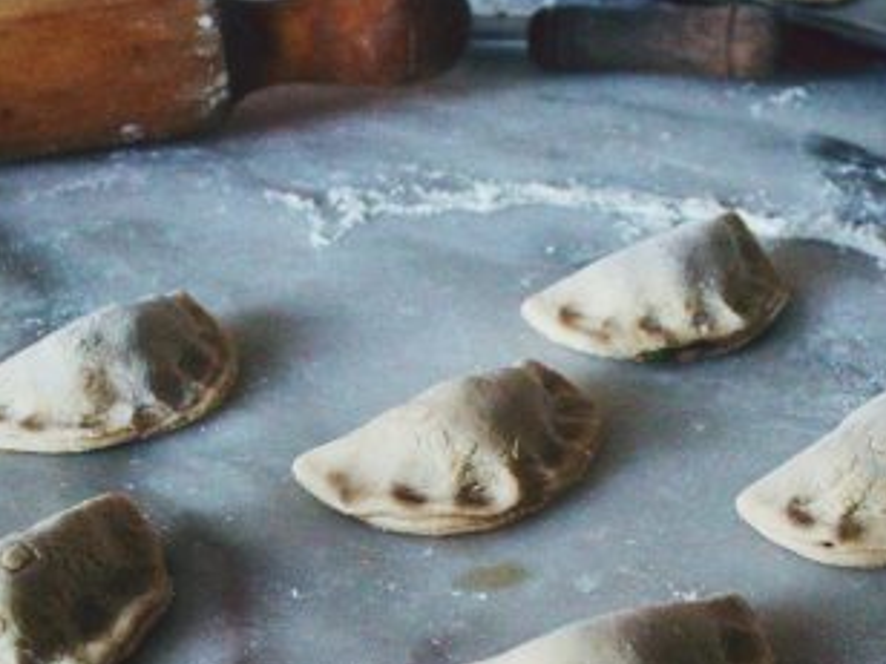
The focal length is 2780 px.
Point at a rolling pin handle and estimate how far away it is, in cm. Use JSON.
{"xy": [349, 33], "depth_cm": 90.2}
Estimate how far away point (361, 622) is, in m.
0.705
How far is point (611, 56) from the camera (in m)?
0.938
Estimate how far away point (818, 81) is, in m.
0.947
